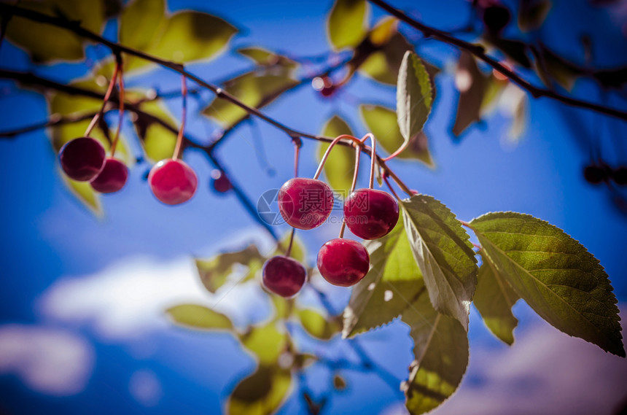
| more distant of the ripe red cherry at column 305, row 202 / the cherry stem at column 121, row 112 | The cherry stem. |
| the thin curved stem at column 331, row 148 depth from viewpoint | 11 centimeters. |
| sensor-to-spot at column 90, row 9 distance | 17 centimeters. |
